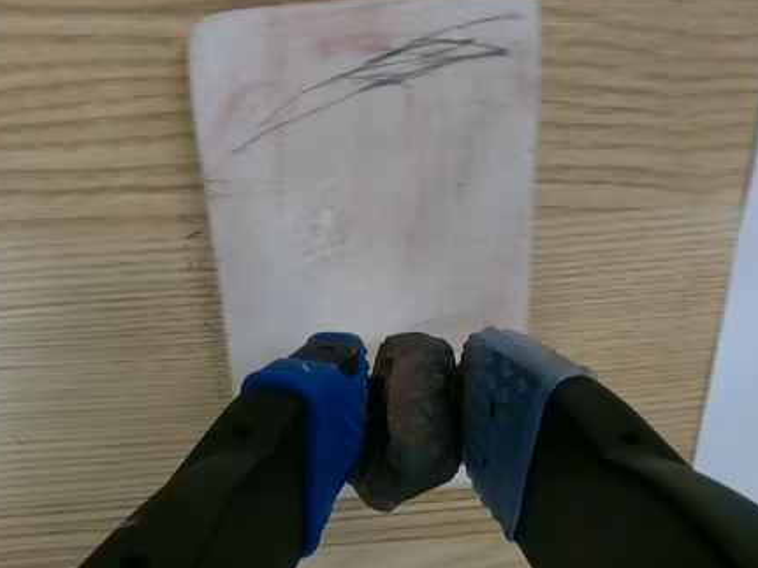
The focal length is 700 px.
In this image, is the white streak plate at [371, 208] narrower than 0.03 meters?
[1] No
[2] Yes
[1]

How much distance lies between the rough brown-grey mineral at [407, 435] and the white streak plate at [371, 208], point to point?
[1] 0.04 meters
[2] 0.03 meters
[1]

